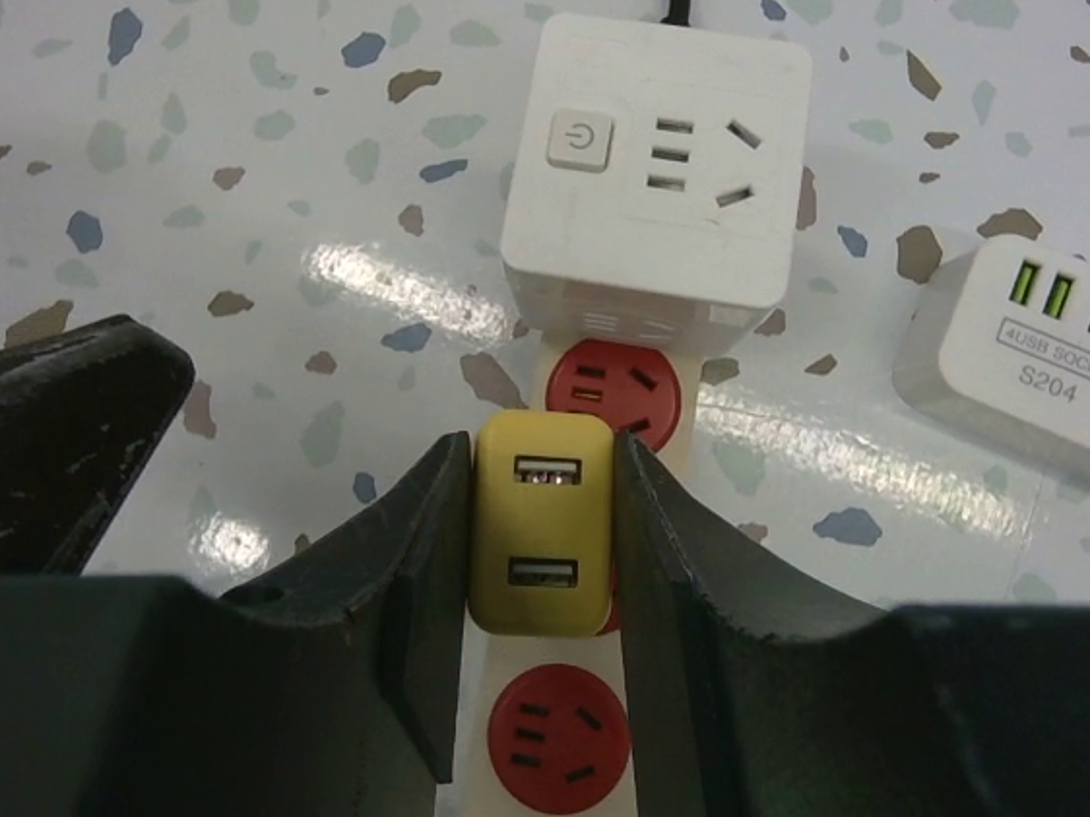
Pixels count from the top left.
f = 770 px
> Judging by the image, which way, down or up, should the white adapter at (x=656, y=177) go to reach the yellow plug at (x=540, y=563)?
Down.
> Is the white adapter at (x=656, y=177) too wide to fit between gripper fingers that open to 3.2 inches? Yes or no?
No.
